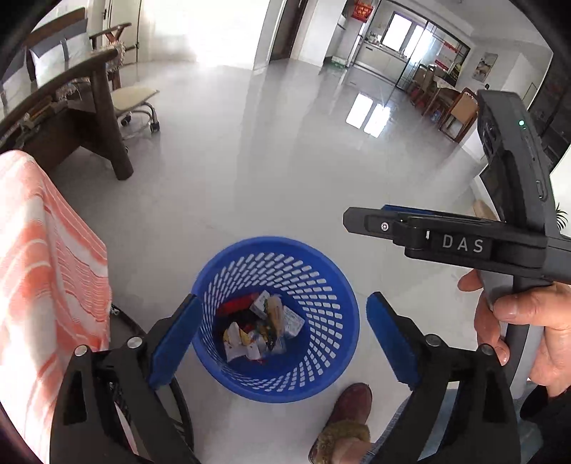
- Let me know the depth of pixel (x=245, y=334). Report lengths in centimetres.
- Estimated at 40.4 centimetres.
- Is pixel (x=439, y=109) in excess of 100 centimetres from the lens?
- yes
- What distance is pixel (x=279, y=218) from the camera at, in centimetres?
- Pixel (x=279, y=218) sits about 71.5 centimetres away.
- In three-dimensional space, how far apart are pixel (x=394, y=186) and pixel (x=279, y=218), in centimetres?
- Looks like 72.4 centimetres.
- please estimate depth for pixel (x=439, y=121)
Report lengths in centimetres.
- Approximately 249.1 centimetres.
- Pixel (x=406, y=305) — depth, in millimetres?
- The depth is 658 millimetres.
